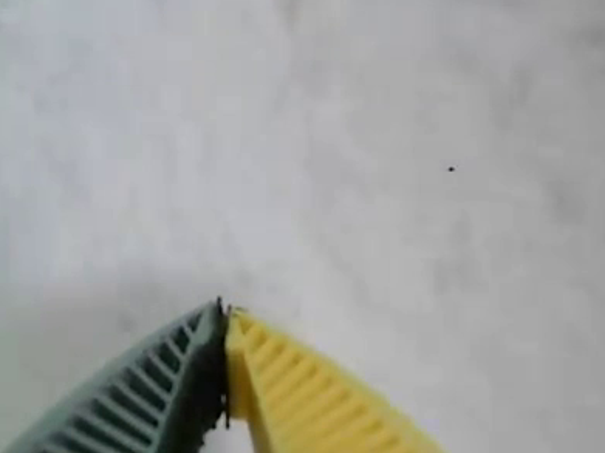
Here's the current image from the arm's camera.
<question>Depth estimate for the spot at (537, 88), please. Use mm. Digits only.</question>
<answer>149</answer>
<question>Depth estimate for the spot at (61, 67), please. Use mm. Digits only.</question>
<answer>154</answer>
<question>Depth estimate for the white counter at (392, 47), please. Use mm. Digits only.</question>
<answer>152</answer>
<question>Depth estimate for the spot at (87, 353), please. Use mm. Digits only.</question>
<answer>145</answer>
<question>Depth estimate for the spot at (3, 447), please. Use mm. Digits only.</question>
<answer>143</answer>
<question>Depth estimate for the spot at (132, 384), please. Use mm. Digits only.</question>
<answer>105</answer>
